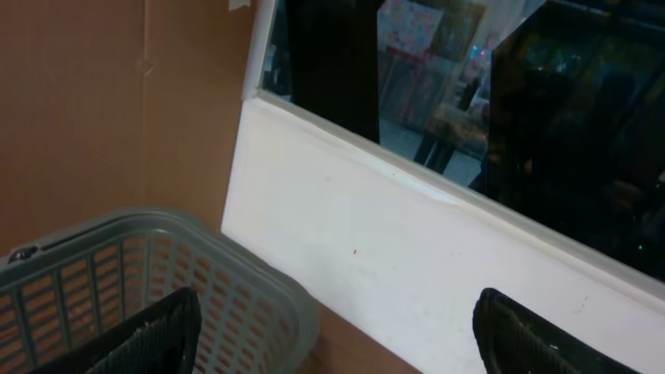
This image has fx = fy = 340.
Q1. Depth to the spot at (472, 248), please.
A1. 574 mm.

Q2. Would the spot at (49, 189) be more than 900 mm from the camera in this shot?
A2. nope

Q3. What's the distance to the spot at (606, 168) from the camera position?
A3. The spot at (606, 168) sits about 477 mm away.

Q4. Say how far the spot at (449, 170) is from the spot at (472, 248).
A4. I get 139 mm.

